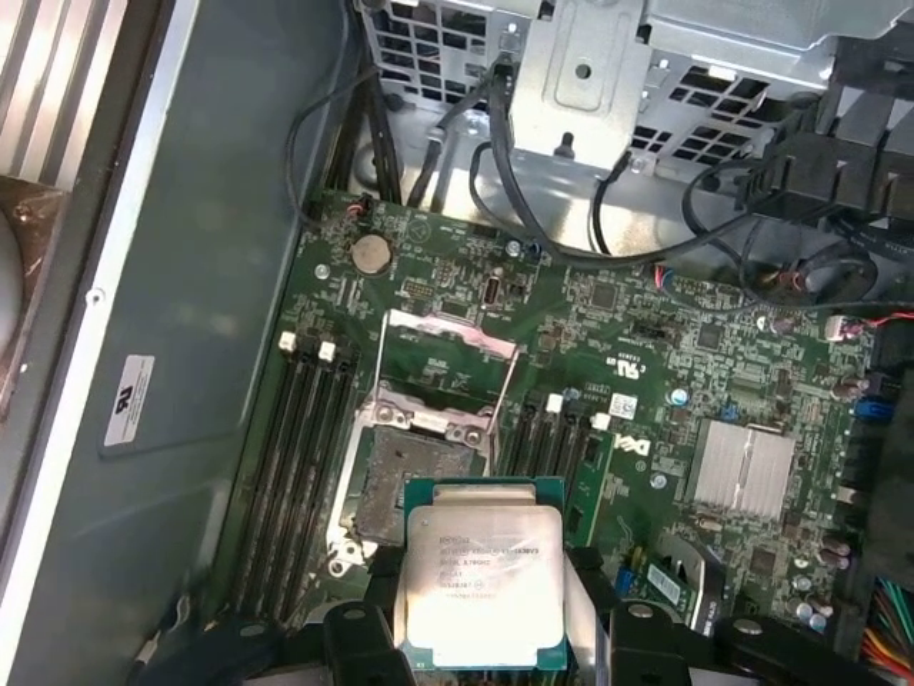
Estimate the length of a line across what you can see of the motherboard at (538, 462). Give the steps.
Real span ~ 31.4 cm
Edge pixels: (257, 395), (854, 539)
Apparent span = sqrt((854 - 257)**2 + (539 - 395)**2) = 614 px
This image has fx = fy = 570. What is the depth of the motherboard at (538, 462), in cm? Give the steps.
Distance = focal length * real span / apparent span = 570 * 31.4 / 614 = 29.1 cm
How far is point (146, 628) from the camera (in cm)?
24.4
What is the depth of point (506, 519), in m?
0.157
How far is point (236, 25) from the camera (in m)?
0.183
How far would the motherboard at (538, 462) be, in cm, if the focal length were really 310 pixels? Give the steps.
Distance = focal length * real span / apparent span = 310 * 31.4 / 614 = 15.9 cm
